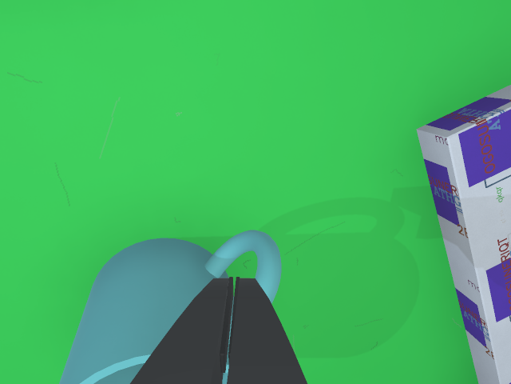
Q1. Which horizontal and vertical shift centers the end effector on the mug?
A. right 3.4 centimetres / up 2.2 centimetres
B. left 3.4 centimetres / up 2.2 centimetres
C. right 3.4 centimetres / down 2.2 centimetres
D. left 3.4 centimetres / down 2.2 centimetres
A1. D

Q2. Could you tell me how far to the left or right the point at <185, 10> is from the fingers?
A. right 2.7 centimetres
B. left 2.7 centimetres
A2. B

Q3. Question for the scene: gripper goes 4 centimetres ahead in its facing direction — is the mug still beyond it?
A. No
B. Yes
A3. A

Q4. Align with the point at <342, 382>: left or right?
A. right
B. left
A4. A

